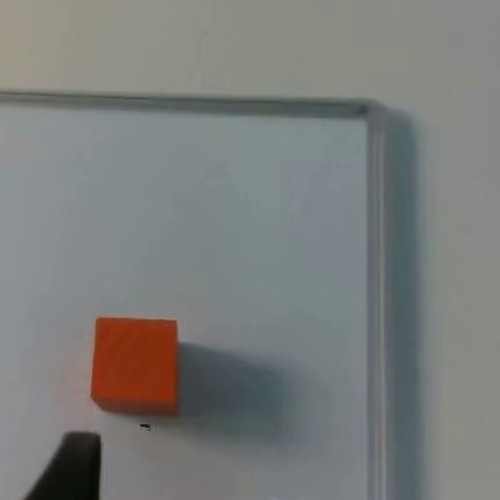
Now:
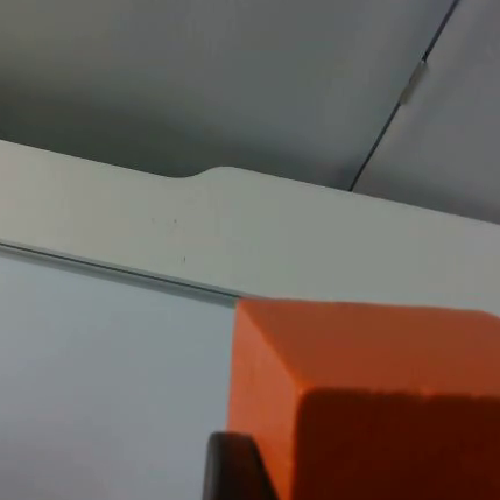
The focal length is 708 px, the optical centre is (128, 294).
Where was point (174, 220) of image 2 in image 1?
[207, 26]
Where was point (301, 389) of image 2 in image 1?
moved
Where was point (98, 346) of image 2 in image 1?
[137, 182]
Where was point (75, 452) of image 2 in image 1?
[125, 295]
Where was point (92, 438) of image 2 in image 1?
[142, 279]
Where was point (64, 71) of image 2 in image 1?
out of view
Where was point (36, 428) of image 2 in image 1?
[82, 276]
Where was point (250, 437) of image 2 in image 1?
on the gripper
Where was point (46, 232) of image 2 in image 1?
[66, 68]
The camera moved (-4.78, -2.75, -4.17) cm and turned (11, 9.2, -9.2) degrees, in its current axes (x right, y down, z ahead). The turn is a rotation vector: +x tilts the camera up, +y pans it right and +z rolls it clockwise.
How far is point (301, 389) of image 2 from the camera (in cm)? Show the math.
In image 1: it moved, so can't triangulate
Depth ≈ 8.9 cm
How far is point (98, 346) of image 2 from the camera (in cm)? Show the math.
In image 1: (137, 182)
Lens distortion: small
Corrected for the turn = (137, 182) rotated by (-11, -9.2, 9.2) degrees = (30, 312)
Parallax in x = 30 − 98 = -68 px
Pixels from centre = 30 − 128 = -98 px
Depth = (focal length × move right − pixels from centre × move ahead) / parallax = (708 × (-4.78) − (-98) × (-4.17)) / (-68) = (-3384.24 − 408.66) / (-68) = -3792.9 / (-68) = 55.8 cm
